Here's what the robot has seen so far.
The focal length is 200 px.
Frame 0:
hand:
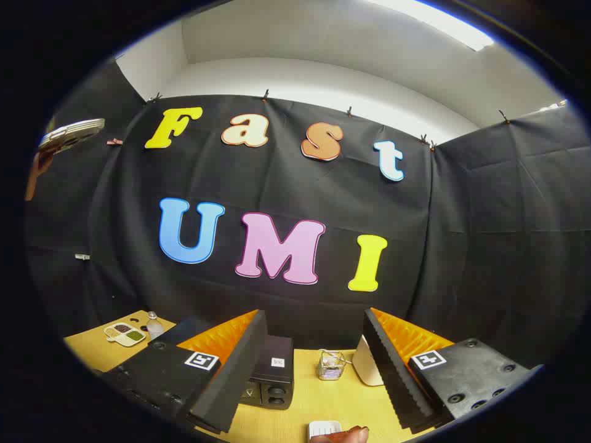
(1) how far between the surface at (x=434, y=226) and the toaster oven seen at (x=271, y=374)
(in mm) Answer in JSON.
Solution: {"value_mm": 1066}
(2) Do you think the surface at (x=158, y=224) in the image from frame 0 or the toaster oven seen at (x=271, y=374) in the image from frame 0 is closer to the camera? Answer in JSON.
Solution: {"value": "toaster oven seen at (x=271, y=374) in the image from frame 0"}
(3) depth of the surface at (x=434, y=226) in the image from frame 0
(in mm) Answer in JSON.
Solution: {"value_mm": 903}
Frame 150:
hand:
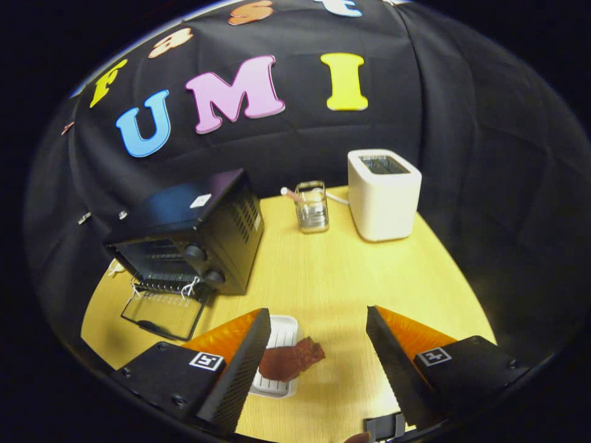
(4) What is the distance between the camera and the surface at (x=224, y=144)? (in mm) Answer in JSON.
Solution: {"value_mm": 702}
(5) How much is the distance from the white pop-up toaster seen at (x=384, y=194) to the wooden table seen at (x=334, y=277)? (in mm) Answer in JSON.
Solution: {"value_mm": 199}
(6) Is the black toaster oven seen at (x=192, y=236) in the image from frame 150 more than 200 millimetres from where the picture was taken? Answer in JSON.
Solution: {"value": true}
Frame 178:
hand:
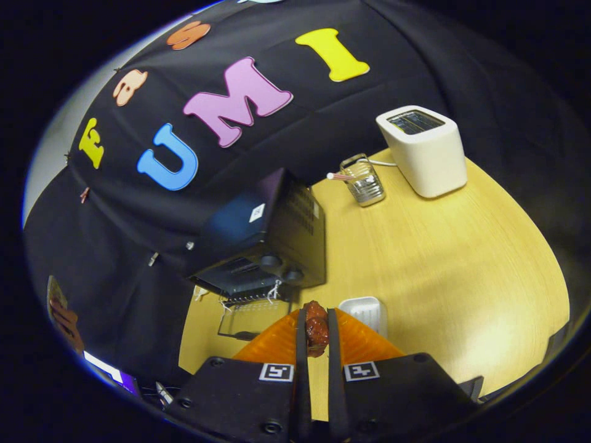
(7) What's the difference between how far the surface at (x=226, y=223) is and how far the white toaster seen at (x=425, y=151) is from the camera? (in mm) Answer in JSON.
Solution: {"value_mm": 192}
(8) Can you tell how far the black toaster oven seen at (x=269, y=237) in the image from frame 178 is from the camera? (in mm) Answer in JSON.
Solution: {"value_mm": 311}
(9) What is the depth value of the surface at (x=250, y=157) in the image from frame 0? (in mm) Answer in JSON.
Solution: {"value_mm": 895}
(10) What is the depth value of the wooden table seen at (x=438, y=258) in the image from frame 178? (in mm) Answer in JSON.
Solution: {"value_mm": 278}
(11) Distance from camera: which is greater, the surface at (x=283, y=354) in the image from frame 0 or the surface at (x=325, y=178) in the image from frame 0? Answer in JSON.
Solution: {"value": "surface at (x=325, y=178) in the image from frame 0"}
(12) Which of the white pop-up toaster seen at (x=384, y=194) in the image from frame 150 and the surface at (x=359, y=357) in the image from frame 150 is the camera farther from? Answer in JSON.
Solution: {"value": "white pop-up toaster seen at (x=384, y=194) in the image from frame 150"}
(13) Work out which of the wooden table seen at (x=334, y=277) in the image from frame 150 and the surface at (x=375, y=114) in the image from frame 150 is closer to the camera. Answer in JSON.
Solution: {"value": "wooden table seen at (x=334, y=277) in the image from frame 150"}
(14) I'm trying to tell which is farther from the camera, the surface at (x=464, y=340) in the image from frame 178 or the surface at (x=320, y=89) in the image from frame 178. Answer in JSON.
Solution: {"value": "surface at (x=320, y=89) in the image from frame 178"}
